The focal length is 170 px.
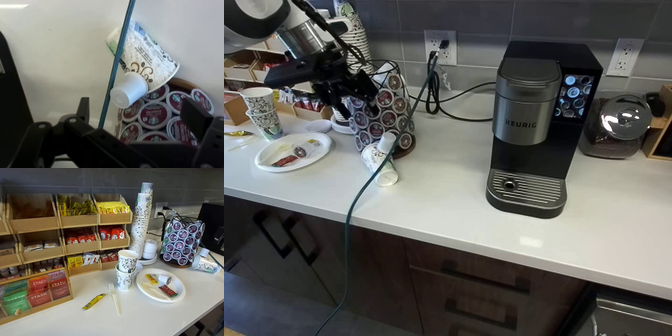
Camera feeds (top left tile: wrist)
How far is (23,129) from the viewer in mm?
494

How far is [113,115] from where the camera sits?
1.443ft

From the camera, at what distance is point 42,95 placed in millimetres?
463

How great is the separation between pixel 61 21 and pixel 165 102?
251 millimetres

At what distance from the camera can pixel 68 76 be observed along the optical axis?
1.342ft

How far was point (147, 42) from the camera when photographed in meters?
0.274

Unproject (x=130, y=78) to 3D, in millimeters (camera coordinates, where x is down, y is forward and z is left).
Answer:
(-8, 270, -28)

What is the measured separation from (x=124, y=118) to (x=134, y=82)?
0.077m

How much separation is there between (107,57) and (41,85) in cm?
20.8

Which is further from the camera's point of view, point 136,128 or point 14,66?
point 14,66

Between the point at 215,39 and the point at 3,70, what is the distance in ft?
1.472

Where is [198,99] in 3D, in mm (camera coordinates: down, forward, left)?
(26, 307, -150)

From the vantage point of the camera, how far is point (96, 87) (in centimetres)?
40.6

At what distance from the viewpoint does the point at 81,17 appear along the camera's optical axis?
327 millimetres

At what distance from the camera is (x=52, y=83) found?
433 millimetres

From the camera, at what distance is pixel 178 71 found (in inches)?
13.60

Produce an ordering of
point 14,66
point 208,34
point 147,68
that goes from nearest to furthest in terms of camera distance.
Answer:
point 147,68 < point 208,34 < point 14,66

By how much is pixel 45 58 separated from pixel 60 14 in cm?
11.4

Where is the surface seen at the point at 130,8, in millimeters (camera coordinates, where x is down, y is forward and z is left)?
(-109, 251, -26)

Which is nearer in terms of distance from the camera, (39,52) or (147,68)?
(147,68)

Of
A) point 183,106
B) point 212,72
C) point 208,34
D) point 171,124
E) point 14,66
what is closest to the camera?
point 183,106

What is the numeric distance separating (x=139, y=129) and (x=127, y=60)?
10.9 centimetres

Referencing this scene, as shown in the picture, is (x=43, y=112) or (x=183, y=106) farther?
(x=43, y=112)
